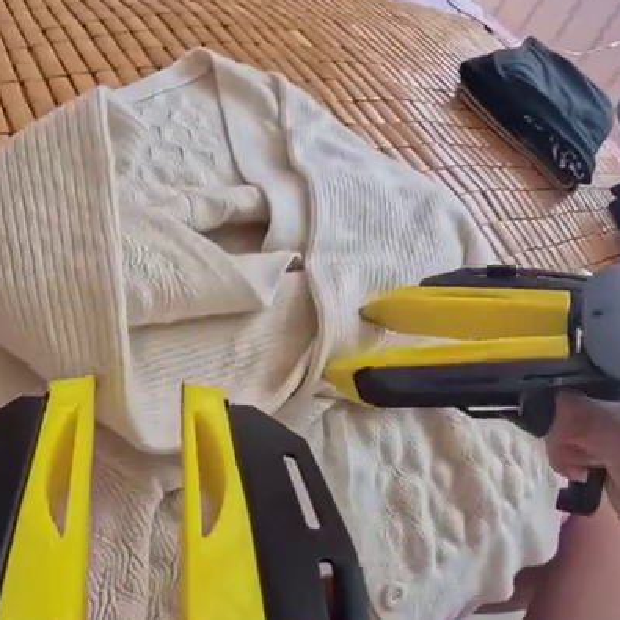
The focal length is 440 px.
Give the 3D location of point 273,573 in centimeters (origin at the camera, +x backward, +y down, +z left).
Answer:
(-6.8, 4.5, 0.4)

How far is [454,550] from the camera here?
0.27 metres

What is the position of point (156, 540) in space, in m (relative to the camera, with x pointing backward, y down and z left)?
(-0.178, 0.107, 0.066)

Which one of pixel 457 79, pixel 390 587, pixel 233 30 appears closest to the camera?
pixel 390 587

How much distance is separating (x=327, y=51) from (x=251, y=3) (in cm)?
14.5

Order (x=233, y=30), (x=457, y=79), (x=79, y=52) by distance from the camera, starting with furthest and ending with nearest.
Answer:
(x=457, y=79) > (x=233, y=30) > (x=79, y=52)

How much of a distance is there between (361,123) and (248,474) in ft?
1.58

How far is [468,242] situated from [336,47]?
382 mm

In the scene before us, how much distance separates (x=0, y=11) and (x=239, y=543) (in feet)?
2.08

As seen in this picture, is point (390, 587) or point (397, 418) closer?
point (390, 587)

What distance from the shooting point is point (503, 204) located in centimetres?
52.4

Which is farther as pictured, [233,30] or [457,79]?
[457,79]

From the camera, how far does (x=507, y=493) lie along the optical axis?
12.05 inches

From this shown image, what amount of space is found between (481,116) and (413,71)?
0.12m

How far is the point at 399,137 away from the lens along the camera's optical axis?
50.6cm

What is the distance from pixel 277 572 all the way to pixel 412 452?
0.23m

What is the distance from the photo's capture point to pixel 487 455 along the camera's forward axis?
309 mm

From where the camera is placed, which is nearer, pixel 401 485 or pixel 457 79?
pixel 401 485

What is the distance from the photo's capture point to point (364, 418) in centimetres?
27.3

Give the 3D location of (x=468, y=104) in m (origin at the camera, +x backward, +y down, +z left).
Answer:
(-0.640, -0.304, -0.255)

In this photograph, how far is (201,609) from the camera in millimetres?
58

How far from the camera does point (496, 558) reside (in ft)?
0.93

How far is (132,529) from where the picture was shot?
0.17 metres
